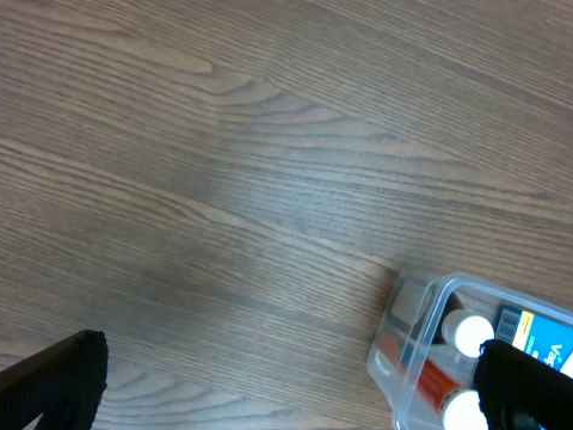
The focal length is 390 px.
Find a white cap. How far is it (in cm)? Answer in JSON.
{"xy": [468, 329], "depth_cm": 27.1}
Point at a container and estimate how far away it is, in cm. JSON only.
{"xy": [412, 330], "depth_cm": 32.0}
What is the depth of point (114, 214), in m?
0.340
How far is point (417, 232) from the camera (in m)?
0.385
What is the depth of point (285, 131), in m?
0.362
